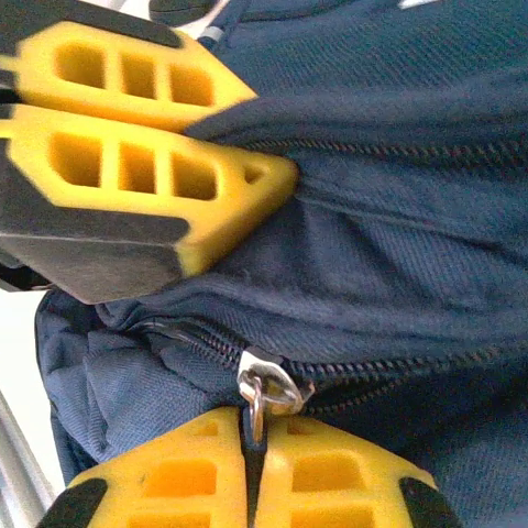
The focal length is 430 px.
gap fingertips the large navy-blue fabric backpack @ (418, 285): 1.9 inches
